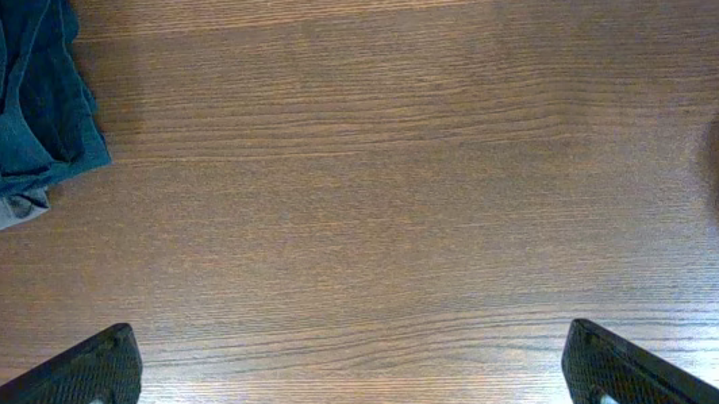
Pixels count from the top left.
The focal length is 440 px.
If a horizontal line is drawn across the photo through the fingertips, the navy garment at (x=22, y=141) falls above it.
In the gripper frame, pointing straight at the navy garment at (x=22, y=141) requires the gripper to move down.
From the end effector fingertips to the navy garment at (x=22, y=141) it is 306 millimeters.
